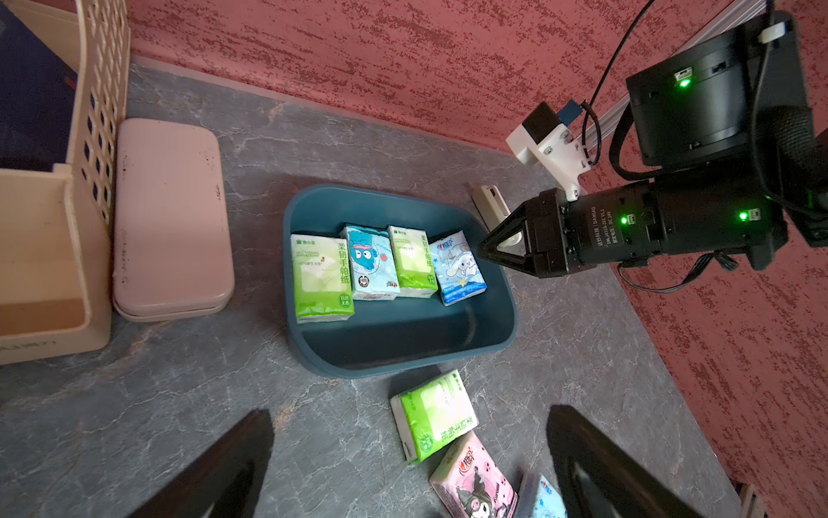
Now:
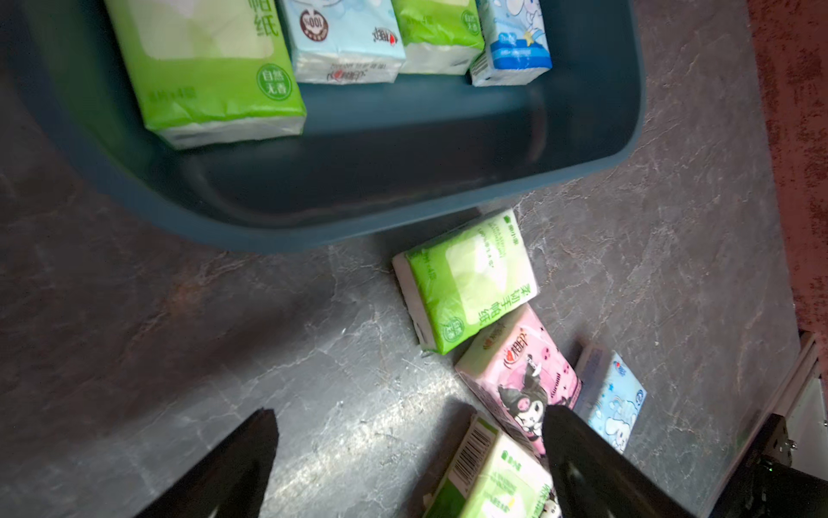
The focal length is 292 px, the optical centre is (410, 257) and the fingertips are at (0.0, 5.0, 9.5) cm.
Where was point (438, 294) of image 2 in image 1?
[416, 419]
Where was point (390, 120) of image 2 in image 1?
[391, 318]
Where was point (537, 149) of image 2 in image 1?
[470, 336]
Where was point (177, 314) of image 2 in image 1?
[278, 428]
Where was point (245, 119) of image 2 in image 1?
[330, 314]
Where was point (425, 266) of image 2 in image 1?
[410, 401]
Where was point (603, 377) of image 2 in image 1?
[535, 494]
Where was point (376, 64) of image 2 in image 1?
[386, 294]
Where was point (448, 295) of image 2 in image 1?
[422, 420]
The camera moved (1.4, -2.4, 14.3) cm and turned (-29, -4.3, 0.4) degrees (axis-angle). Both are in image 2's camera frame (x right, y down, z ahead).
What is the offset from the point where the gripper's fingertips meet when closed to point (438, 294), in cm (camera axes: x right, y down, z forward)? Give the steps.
Same point in image 1: (416, 419)
Lens distortion: small, but non-square pixels can throw off triangulation
Depth ≈ 14.3 cm
Right of the camera = (x − centre x) × depth / focal length = (438 − 410) × 14.3 / 292 = 1.4 cm
Down from the camera = (y − centre y) × depth / focal length = (294 − 257) × 14.3 / 292 = 1.8 cm
Offset = (right, down, depth) − fingertips = (1.4, 1.8, 14.3) − (0.0, 5.0, 9.5) = (1.4, -3.2, 4.8) cm
Is that point where the fingertips would close? no
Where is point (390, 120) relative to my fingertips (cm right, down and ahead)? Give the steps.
Same point in image 1: (391, 318)
Lens distortion: small, but non-square pixels can throw off triangulation
Depth ≈ 16.2 cm
Right of the camera ≈ -1.1 cm
Down from the camera ≈ -7.1 cm
Offset = (right, down, depth) − fingertips = (-1.1, -7.1, 16.2) − (0.0, 5.0, 9.5) = (-1.1, -12.1, 6.7) cm
Is that point where the fingertips would close? no
